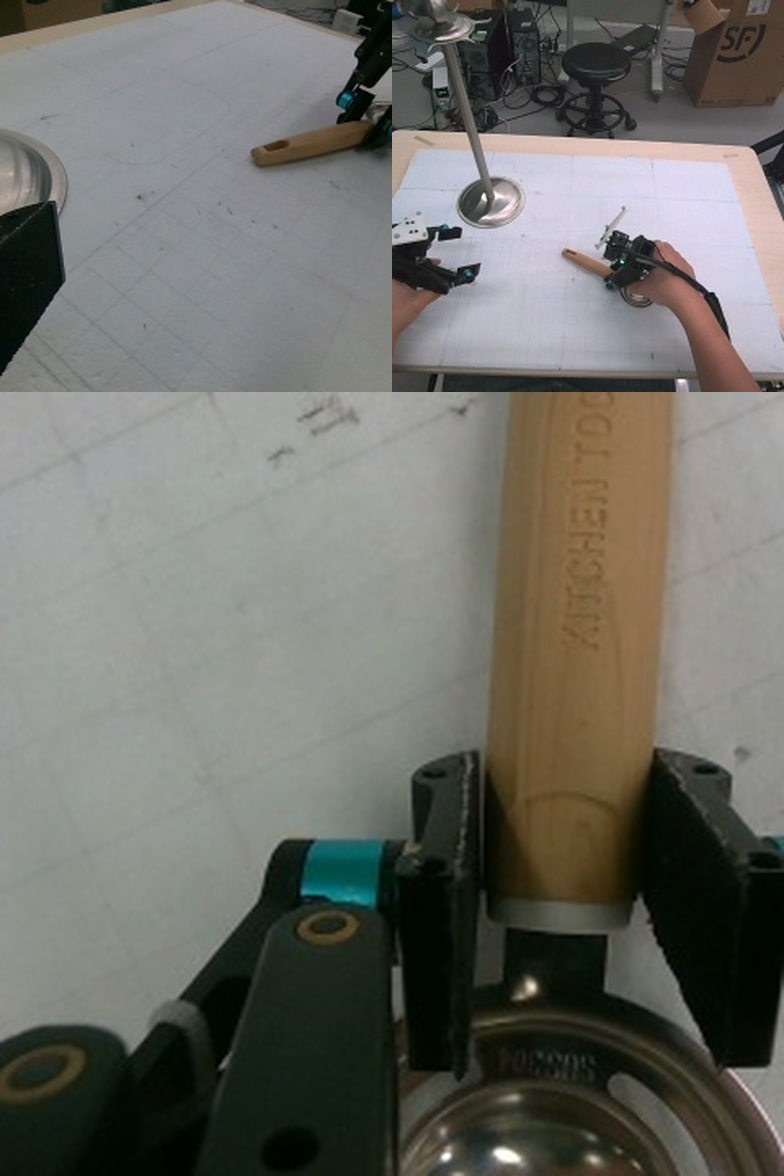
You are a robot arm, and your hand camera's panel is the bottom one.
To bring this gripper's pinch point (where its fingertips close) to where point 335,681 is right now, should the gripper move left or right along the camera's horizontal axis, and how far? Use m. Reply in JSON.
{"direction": "left", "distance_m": 0.033}

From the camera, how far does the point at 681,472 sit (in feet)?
0.340

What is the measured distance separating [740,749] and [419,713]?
0.162 feet

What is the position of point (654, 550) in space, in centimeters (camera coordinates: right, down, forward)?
(3.2, -2.9, 8.3)

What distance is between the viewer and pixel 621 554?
8.2 cm

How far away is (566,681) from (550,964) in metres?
0.034

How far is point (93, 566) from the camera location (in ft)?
0.389

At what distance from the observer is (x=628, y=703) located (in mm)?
82

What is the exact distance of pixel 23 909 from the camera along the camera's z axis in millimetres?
120

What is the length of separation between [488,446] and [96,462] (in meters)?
0.062

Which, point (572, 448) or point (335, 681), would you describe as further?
point (335, 681)

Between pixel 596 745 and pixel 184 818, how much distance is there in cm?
6.6

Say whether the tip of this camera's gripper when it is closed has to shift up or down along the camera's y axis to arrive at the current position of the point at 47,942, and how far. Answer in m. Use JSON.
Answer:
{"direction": "down", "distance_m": 0.018}

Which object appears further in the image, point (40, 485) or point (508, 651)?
point (40, 485)

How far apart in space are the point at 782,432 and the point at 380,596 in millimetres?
67

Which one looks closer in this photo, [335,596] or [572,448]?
[572,448]

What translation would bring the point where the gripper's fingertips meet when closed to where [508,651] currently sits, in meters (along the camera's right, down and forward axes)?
(-0.010, -0.023, -0.023)

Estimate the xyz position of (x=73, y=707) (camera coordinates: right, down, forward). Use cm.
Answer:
(-4.9, -1.2, 11.9)

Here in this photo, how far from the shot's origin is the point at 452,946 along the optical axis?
66mm

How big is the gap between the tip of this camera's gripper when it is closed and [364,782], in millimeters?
29

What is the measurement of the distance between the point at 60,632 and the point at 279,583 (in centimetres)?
3.6

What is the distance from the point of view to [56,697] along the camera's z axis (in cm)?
12.0

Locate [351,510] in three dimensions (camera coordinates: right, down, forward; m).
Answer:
(-0.006, -0.042, 0.112)

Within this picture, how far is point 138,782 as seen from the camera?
0.117 meters

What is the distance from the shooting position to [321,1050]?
2.06 inches
